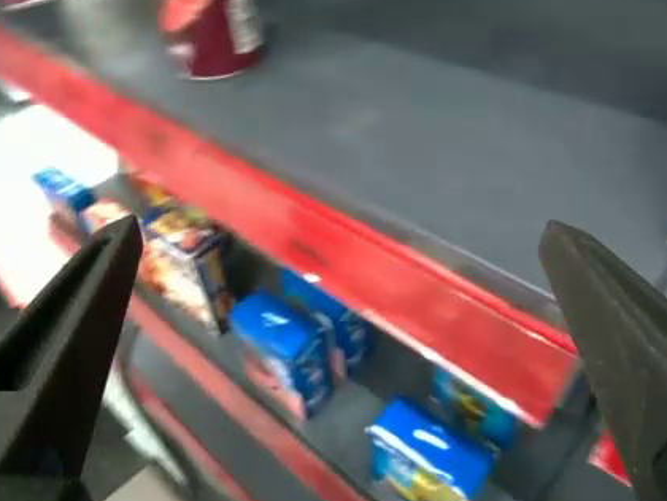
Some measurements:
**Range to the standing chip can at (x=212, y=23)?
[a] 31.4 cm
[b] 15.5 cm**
a

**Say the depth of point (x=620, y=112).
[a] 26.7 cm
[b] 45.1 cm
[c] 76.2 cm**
a

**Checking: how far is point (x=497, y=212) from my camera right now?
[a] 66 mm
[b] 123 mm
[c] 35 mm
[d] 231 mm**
d

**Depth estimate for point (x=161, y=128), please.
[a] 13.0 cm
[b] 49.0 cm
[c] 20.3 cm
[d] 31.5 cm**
d

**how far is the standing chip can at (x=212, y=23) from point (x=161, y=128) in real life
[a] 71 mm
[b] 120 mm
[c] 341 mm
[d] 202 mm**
a

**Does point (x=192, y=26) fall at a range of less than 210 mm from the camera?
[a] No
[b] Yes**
a

